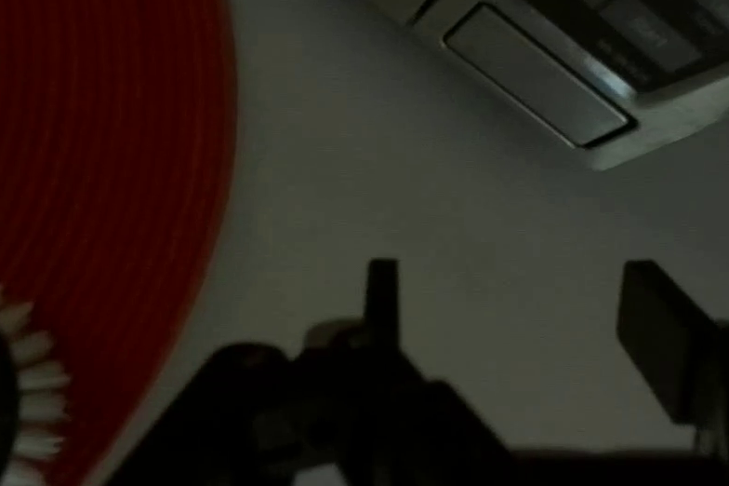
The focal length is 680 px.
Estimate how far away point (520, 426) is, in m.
0.24
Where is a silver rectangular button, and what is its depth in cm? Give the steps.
Position in the image: (488, 41)
Opposite edges: (463, 22), (605, 136)
Apparent span = √((605 - 463)² + (136 - 22)²) = 182 px
Real span ≈ 6.1 cm
Depth = focal length × real span / apparent span = 680 × 6.1 / 182 = 22.8 cm
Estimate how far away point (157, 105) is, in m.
0.21
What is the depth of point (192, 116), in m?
0.22
